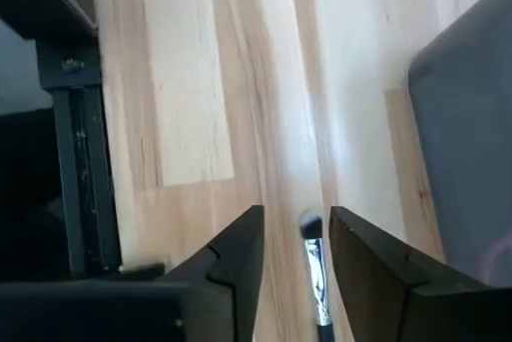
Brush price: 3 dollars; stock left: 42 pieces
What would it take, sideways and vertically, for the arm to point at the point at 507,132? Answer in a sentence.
Slide 8.0 centimeters right and 2.4 centimeters up.

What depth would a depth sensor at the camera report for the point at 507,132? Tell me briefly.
Roughly 12.2 centimeters from the viewpoint.

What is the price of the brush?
3 dollars

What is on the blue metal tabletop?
The tabletop is wooden, not blue metal; a brush is on it.

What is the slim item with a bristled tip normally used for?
Applying paint or makeup

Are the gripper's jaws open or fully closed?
Open

